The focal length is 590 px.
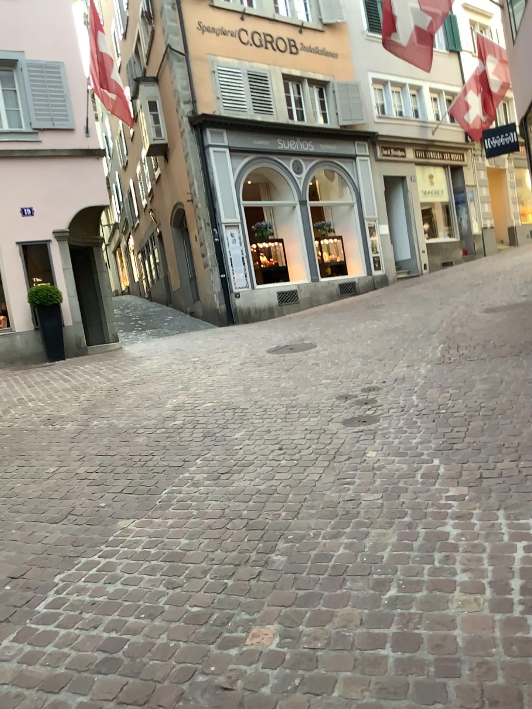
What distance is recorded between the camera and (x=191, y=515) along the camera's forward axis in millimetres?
3242

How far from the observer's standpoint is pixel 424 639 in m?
1.90

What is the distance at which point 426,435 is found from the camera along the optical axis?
390 cm

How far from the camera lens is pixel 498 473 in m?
3.08

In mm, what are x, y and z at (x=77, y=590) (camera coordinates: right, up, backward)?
(-838, -1090, -2639)

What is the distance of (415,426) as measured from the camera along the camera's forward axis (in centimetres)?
411

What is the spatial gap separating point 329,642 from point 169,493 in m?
1.82

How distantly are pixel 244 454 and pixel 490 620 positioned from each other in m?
2.39

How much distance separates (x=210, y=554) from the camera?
2.78 metres

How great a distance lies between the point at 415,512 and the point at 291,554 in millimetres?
640

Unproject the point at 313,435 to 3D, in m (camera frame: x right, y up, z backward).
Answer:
(0.36, -0.65, -4.34)

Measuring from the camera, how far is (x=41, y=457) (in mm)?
4688

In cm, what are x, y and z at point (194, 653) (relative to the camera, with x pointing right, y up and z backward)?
(-25, -108, -208)

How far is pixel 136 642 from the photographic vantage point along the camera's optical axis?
2199mm

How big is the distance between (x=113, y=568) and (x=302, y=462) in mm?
1434

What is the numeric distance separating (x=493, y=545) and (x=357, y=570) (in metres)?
0.56

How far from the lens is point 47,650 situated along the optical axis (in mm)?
2232
